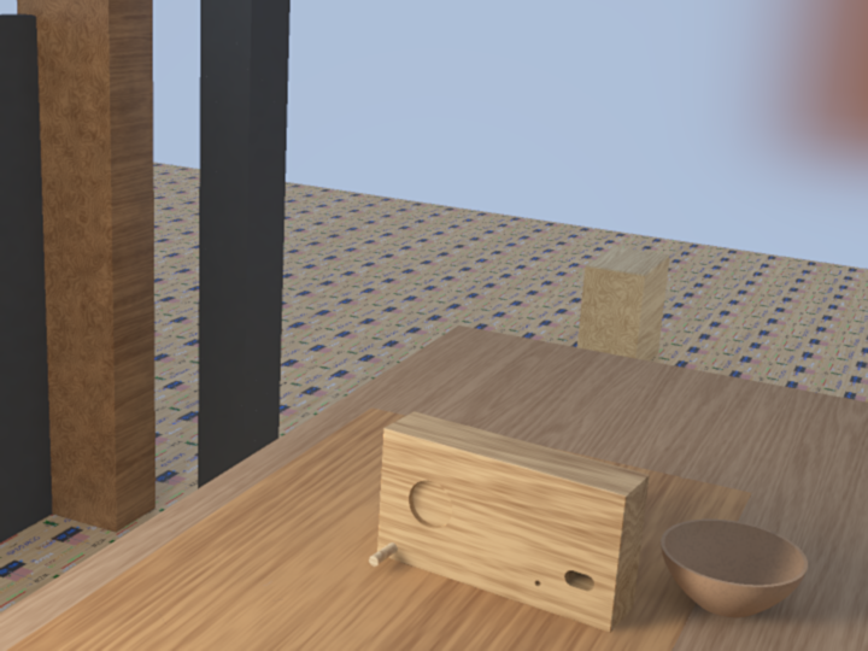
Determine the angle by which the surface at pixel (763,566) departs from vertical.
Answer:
About 39 deg.
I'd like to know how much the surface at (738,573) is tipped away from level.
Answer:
About 44 deg.
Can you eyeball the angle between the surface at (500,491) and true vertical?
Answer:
About 0 deg.
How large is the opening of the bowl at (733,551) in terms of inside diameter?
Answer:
About 9 centimeters.
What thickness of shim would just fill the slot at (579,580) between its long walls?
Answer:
About 1 centimeter.
